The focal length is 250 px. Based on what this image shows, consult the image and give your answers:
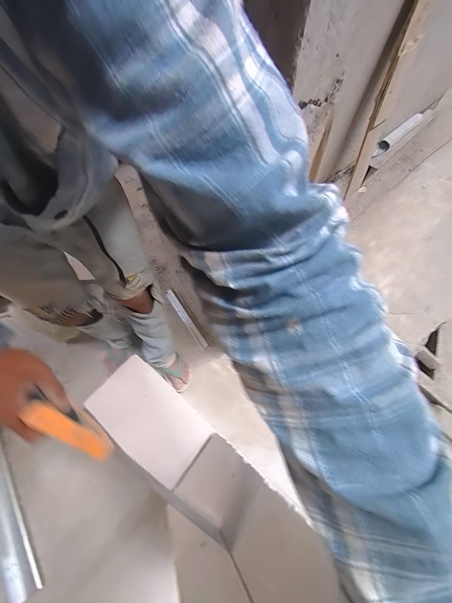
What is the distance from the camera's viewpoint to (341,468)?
0.364 feet

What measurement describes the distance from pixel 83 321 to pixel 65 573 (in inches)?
29.78

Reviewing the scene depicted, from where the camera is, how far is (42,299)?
55.7cm

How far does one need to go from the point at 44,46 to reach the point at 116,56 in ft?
0.14

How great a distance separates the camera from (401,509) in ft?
0.33

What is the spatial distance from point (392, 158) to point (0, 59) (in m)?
2.29

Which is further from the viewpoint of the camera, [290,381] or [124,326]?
[124,326]

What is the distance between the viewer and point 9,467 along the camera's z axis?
0.89 metres

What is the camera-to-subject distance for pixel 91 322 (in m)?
0.76

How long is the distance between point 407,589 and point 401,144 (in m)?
2.26

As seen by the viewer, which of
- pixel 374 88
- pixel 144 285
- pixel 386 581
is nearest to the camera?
pixel 386 581

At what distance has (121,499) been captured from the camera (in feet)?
2.62

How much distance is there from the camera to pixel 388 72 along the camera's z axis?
901 mm

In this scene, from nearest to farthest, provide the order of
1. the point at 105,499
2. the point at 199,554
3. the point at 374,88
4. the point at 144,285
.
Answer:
the point at 199,554 < the point at 144,285 < the point at 105,499 < the point at 374,88

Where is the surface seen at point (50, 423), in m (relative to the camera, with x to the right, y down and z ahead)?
(-0.194, 0.134, 0.277)

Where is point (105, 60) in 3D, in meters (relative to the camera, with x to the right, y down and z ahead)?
(-0.043, -0.086, 0.090)

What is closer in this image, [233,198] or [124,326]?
[233,198]

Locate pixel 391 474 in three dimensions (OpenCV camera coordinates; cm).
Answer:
(7.0, 7.3, 10.7)

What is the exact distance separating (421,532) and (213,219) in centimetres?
14.7

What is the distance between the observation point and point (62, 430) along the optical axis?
11.22 inches

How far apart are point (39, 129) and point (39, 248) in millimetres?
411

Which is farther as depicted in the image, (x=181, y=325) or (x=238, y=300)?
(x=181, y=325)

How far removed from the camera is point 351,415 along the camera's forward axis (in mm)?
110
